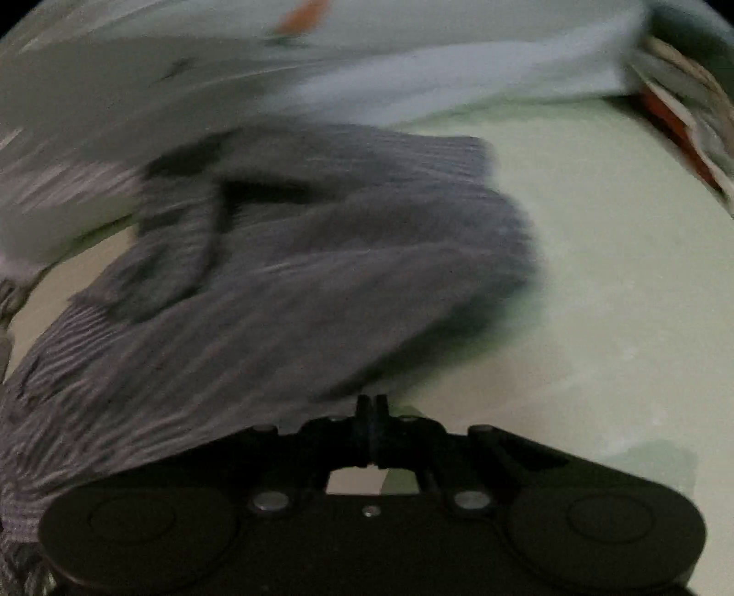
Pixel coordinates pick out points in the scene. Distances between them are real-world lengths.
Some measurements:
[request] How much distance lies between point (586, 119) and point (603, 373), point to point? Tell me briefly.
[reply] From point (586, 119) to point (603, 373) it is 35.9 cm.
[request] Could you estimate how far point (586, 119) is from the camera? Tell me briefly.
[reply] Point (586, 119) is at a depth of 31.4 cm.
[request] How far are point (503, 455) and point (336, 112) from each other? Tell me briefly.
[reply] Point (503, 455) and point (336, 112) are 36.8 cm apart.
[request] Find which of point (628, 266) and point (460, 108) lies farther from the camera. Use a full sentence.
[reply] Of point (628, 266) and point (460, 108), the one sitting further away is point (460, 108).
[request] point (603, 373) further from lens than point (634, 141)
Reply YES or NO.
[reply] NO
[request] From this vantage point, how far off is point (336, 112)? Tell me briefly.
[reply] Point (336, 112) has a depth from the camera of 32.0 cm.
